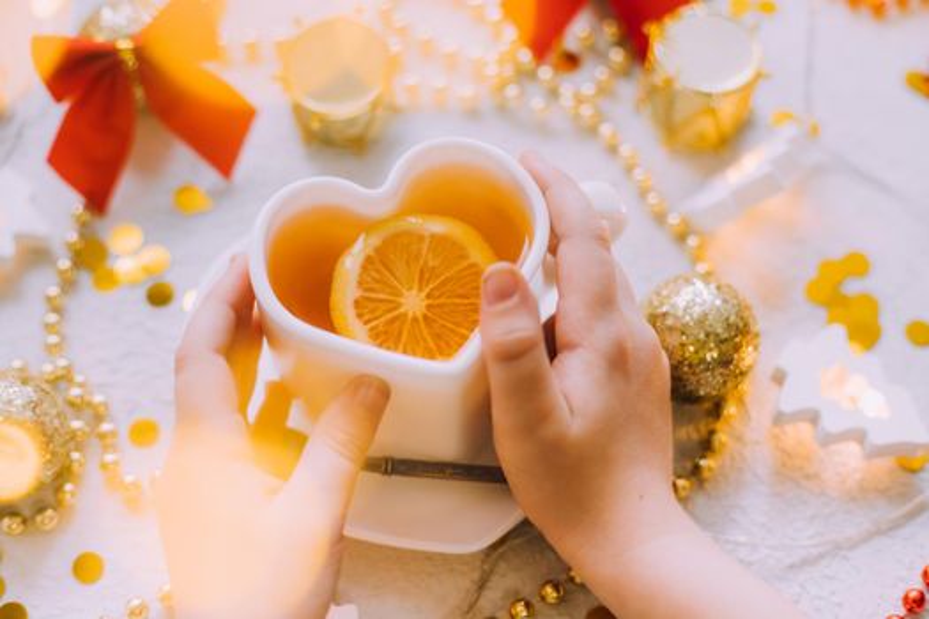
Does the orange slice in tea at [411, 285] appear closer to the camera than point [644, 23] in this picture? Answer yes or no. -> Yes.
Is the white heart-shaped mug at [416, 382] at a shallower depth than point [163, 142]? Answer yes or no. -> Yes.
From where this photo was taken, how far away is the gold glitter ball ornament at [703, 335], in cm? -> The gold glitter ball ornament at [703, 335] sits about 62.9cm away.
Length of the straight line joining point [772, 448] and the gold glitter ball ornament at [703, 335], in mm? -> 63mm or so.
